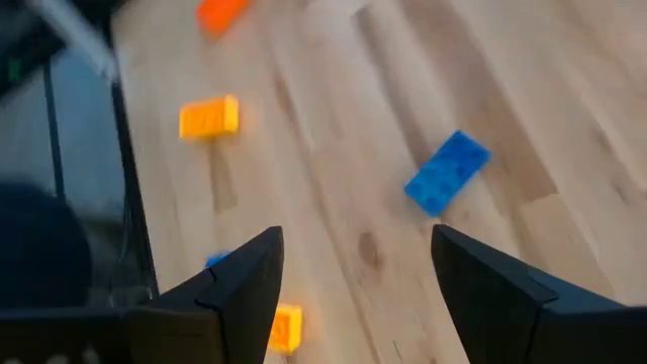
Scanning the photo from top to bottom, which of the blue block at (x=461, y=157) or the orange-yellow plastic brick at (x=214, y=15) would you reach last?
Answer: the blue block
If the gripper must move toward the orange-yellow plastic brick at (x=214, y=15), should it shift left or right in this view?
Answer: left
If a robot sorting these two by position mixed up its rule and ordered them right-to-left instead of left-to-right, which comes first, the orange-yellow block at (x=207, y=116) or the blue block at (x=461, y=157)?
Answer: the blue block
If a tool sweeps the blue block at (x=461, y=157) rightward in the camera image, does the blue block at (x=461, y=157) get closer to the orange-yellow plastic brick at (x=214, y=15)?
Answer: no
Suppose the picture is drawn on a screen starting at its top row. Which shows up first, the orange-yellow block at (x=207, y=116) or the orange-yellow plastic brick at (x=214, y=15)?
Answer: the orange-yellow plastic brick
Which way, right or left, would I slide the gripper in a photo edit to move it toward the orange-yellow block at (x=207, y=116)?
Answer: left
